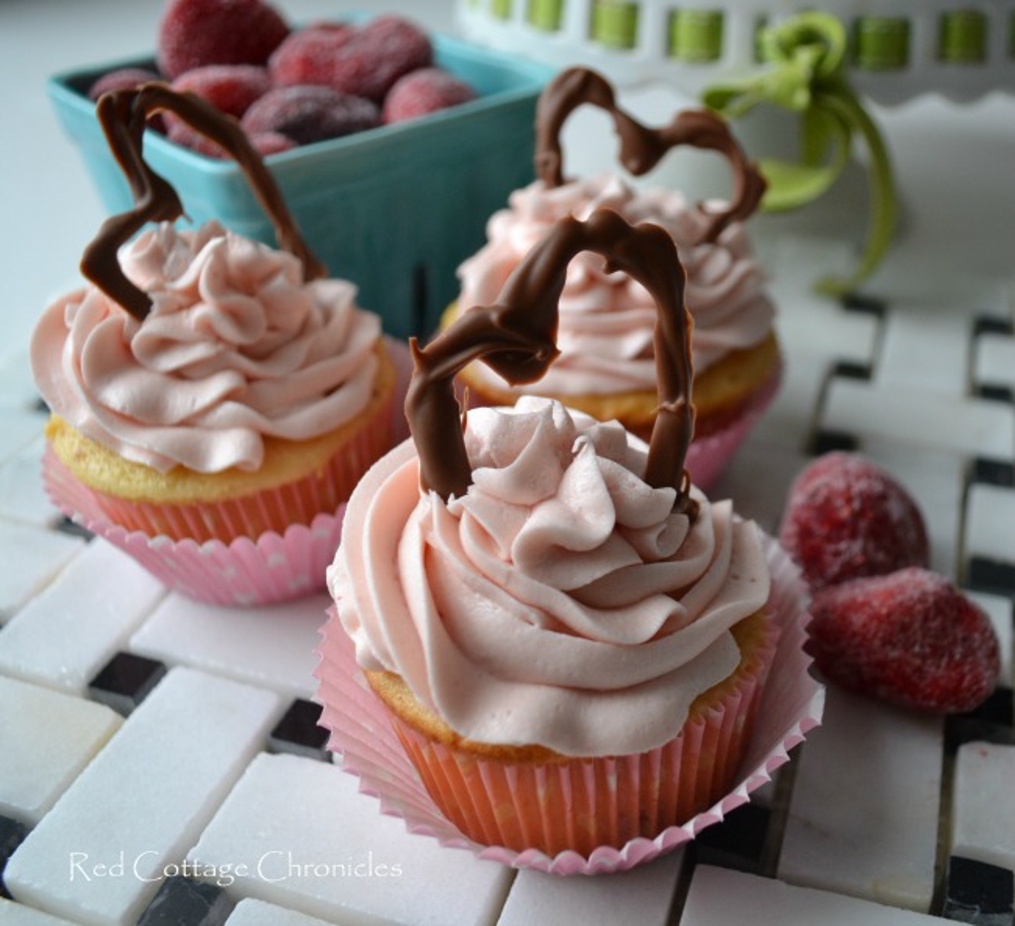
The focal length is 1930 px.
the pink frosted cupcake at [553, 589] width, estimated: 6.9 cm
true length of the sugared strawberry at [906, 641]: 3.3 cm
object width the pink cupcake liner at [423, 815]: 7.8 cm
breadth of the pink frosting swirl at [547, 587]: 6.3 cm
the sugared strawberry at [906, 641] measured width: 2.3 cm
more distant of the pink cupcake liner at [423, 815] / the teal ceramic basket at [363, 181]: the teal ceramic basket
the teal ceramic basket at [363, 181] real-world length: 9.6 cm
